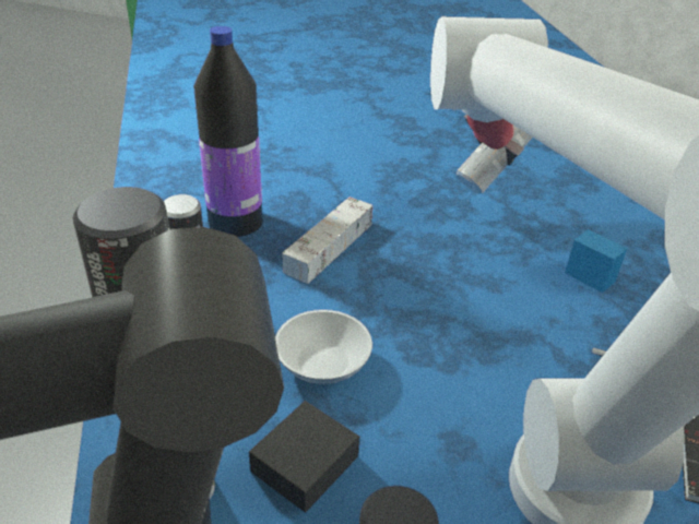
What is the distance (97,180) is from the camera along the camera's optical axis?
2753mm

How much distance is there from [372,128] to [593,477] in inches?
35.80

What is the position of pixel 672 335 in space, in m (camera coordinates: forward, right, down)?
(0.469, 0.219, 0.050)

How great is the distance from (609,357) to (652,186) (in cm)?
16.3

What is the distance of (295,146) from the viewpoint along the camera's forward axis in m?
1.32

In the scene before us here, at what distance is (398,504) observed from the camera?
0.58m

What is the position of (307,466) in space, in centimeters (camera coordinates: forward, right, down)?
(70.9, -4.3, 21.0)

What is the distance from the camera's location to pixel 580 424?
0.63 m

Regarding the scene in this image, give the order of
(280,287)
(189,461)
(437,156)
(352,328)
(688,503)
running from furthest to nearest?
(437,156) → (280,287) → (352,328) → (688,503) → (189,461)

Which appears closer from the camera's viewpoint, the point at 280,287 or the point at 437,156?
the point at 280,287

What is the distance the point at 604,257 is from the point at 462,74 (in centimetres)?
36.4

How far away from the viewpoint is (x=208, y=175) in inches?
40.45

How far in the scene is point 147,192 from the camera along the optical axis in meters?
0.52

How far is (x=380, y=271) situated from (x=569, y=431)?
450 mm

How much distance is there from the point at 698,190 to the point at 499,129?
0.55 metres

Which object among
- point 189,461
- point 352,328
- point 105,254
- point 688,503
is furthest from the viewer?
point 352,328

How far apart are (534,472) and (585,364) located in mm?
243

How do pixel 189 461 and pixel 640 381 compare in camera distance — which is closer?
pixel 189 461

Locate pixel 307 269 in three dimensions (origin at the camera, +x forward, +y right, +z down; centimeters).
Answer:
(98.1, -6.0, 1.0)

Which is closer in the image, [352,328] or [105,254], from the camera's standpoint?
[105,254]

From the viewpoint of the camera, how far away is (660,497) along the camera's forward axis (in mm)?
738

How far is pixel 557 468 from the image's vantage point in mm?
631

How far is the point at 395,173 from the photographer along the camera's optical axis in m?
1.26
